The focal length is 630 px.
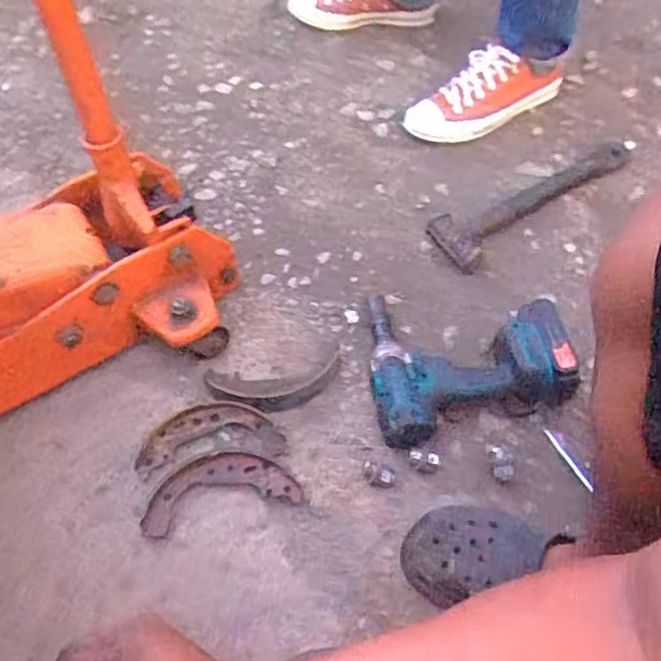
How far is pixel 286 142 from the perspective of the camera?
1036 millimetres

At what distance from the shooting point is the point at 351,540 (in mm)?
696

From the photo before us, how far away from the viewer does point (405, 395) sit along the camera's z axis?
0.732 metres

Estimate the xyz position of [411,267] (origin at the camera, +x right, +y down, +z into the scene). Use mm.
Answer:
(114, -88, 891)

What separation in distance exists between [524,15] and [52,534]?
2.778 feet

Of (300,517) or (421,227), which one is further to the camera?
(421,227)

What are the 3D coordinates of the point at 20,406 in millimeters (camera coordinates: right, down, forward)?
(-379, 93, 775)

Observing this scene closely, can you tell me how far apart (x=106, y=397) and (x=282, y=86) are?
0.623 metres

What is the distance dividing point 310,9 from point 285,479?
0.901m

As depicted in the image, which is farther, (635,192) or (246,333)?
(635,192)

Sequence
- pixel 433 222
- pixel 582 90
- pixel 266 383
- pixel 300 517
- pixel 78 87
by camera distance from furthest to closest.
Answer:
1. pixel 582 90
2. pixel 433 222
3. pixel 266 383
4. pixel 300 517
5. pixel 78 87

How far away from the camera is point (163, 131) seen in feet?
3.521

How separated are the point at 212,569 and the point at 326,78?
32.40 inches

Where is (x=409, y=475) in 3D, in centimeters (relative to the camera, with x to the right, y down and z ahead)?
(9.1, 16.6, 72.6)

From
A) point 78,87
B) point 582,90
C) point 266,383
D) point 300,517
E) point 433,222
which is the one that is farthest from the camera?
point 582,90

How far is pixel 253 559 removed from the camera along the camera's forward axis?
692mm

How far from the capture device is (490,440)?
2.433 feet

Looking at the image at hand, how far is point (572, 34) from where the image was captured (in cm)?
94.7

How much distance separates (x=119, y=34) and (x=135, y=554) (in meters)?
0.930

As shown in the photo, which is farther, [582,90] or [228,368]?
[582,90]

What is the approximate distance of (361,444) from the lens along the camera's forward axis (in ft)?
2.502

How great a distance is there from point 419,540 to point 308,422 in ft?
0.657

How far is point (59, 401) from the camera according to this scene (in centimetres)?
78.6
